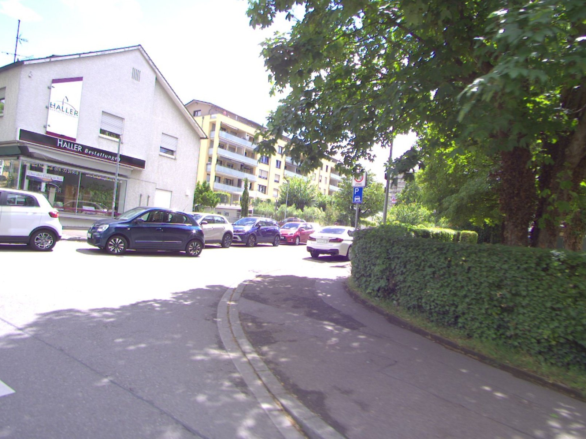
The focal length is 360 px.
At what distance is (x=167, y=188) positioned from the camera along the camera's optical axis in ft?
72.0

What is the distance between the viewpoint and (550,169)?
24.0 feet

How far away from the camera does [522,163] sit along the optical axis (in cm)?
716

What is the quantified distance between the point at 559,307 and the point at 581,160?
3.72 metres

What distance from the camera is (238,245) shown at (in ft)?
65.8

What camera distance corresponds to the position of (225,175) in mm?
60997

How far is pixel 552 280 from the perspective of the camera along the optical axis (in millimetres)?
4221

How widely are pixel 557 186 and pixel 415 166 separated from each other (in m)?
3.78

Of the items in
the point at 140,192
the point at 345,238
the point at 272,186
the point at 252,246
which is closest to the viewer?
the point at 345,238

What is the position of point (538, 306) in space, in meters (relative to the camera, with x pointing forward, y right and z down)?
(4.25, 2.90, 0.99)

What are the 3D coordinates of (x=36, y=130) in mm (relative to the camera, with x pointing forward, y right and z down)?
(15687, -11045, -3695)

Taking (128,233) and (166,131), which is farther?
(166,131)

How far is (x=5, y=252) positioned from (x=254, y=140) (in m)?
7.51

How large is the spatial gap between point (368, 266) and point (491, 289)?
2.79 meters

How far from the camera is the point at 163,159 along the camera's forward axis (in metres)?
21.5

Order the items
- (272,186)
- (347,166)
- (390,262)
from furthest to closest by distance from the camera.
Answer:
(272,186) → (347,166) → (390,262)

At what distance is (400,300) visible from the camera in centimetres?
658

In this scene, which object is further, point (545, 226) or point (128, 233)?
point (128, 233)

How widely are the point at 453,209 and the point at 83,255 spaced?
12.7m

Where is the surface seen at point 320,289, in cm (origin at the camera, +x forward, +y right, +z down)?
(799, 61, 151)

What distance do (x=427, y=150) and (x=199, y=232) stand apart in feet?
30.1

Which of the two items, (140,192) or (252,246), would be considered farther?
(140,192)

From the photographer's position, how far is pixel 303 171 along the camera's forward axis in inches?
289
